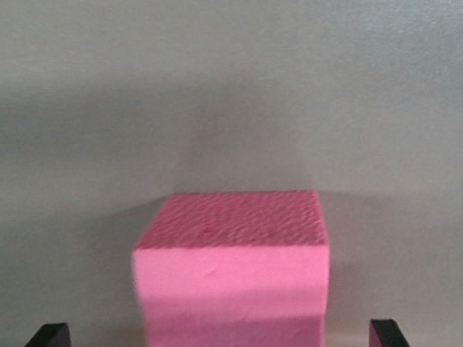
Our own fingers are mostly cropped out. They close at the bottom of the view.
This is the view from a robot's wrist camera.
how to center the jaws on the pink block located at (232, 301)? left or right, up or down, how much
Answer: 0.004 m right; 0.015 m up
